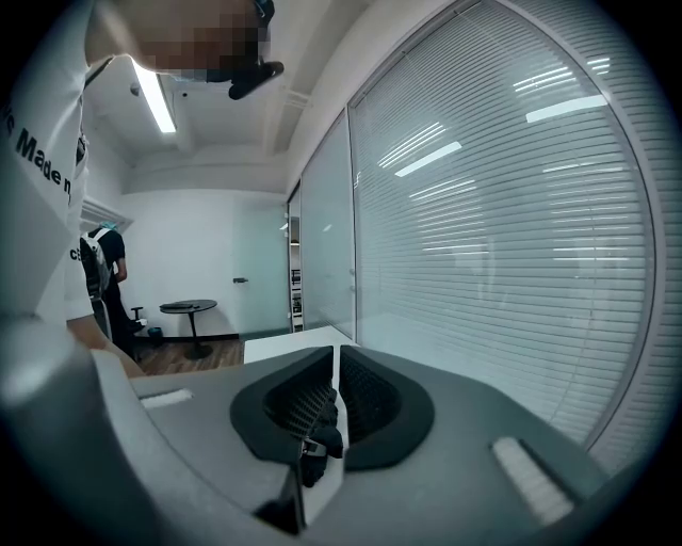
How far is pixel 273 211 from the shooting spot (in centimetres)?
274.0

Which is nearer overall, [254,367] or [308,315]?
[254,367]

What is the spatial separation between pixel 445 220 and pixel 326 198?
0.991 meters

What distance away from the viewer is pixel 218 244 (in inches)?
92.51

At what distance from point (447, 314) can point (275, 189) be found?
128.45 inches

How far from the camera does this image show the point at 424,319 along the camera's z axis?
0.533m

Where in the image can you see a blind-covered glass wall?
(501, 234)

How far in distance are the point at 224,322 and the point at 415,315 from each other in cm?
305.4

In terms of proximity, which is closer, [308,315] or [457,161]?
[457,161]

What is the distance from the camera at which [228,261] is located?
2.427 metres

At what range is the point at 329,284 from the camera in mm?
1188

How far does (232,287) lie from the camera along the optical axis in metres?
2.465

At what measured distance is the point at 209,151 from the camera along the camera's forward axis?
2148 millimetres

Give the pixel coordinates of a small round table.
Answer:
(189, 308)

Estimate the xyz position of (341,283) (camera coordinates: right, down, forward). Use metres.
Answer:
(0.010, 0.082, 1.032)

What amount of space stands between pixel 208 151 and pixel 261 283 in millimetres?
2802

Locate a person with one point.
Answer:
(107,267)

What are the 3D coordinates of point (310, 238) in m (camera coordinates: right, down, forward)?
(-0.293, -0.320, 1.573)

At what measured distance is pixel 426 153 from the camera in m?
0.482

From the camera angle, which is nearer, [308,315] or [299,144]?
[308,315]
